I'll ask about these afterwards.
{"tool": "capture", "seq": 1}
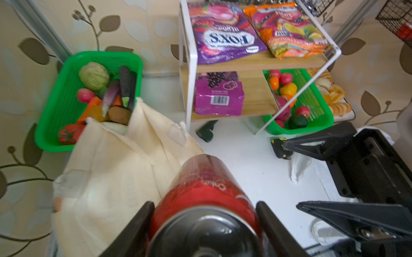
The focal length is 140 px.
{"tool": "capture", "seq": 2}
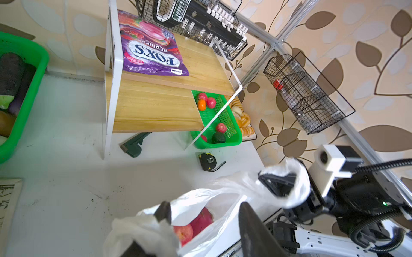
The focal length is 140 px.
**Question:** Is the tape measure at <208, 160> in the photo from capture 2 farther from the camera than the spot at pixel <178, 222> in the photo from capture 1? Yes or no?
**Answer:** yes

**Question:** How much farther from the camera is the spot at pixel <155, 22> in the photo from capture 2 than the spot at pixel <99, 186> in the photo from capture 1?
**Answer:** 12.8 centimeters

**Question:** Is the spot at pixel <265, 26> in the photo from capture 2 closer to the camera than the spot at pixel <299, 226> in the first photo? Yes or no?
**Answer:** no

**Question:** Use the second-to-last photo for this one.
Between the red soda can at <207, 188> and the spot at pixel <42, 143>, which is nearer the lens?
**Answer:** the red soda can at <207, 188>

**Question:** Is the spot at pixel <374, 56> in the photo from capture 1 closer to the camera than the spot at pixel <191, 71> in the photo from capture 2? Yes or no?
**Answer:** no

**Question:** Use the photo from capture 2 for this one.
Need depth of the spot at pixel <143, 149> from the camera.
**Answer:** ~53.2 centimeters

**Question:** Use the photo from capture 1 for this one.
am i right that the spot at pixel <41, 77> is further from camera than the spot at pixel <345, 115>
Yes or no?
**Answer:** no

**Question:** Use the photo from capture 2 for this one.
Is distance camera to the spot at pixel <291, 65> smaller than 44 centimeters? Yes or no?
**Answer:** no

